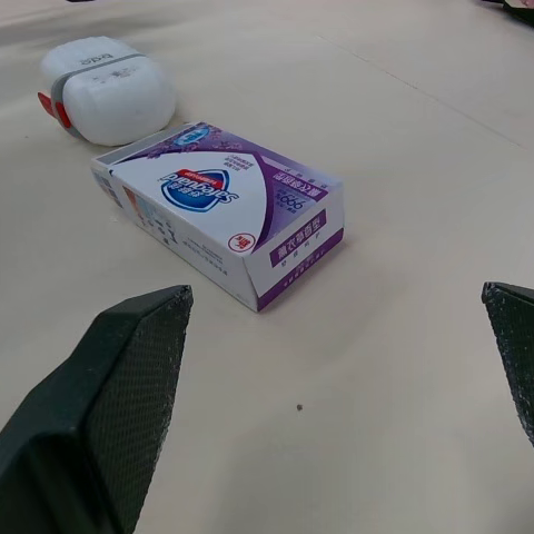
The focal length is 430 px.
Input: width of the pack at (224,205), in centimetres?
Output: approx. 6.4 cm
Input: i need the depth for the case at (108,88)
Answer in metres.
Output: approx. 0.249 m
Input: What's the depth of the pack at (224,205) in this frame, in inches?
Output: approx. 7.1 in
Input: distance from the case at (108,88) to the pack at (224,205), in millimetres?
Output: approx. 132 mm
